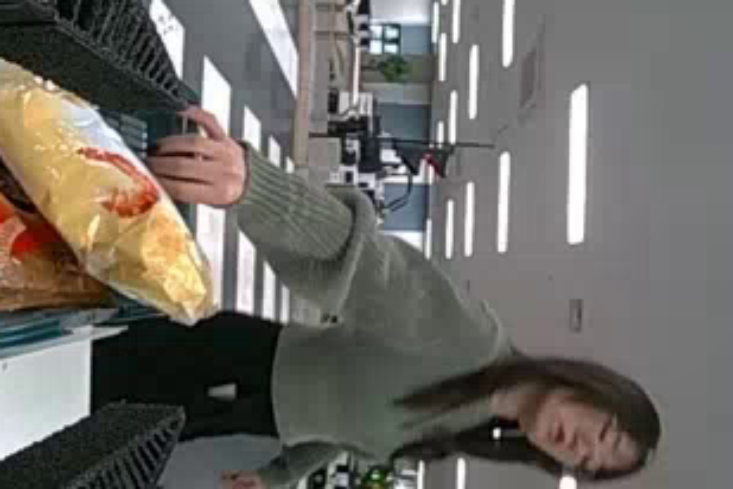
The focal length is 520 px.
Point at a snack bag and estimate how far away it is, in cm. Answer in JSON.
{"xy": [93, 191], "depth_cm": 29.1}
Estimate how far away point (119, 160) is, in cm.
30.7
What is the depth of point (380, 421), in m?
0.911
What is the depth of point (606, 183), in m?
3.688
